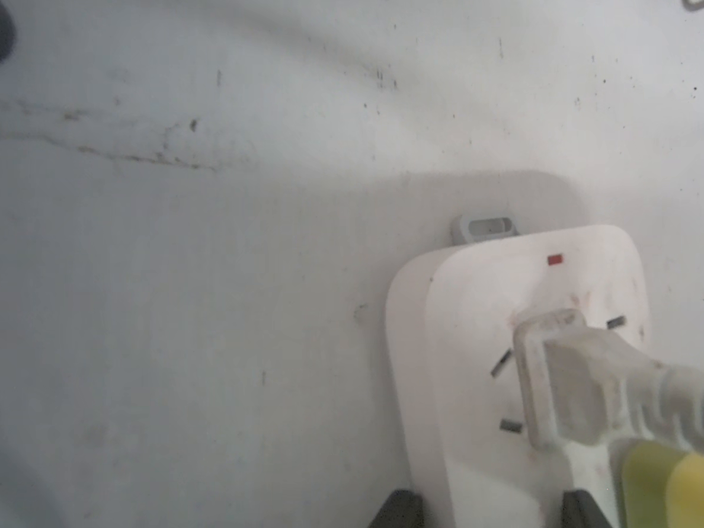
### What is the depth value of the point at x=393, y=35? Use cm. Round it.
about 11cm

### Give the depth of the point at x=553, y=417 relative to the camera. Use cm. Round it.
about 9cm

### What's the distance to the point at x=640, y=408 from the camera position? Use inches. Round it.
about 3in

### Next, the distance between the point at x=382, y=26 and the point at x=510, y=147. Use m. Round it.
about 0.05m

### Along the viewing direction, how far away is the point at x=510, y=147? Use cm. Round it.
about 12cm

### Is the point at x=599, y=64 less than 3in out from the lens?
no

